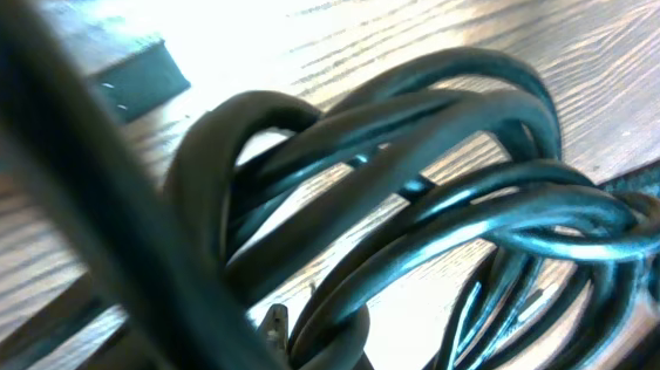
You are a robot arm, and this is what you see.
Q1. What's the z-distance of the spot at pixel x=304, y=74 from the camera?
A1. 12.9 centimetres

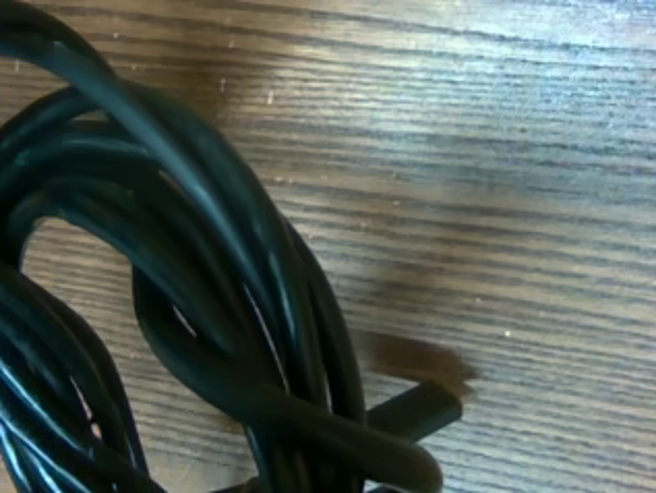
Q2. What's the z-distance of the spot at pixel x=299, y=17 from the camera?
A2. 16.2 centimetres

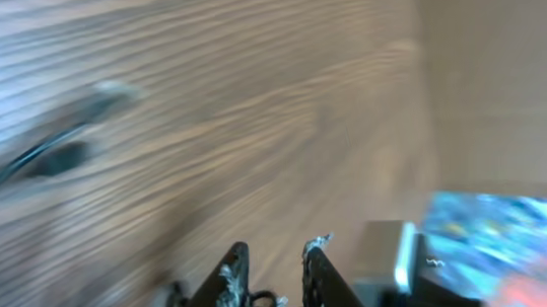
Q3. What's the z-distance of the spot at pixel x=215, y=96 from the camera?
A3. 30.0 centimetres

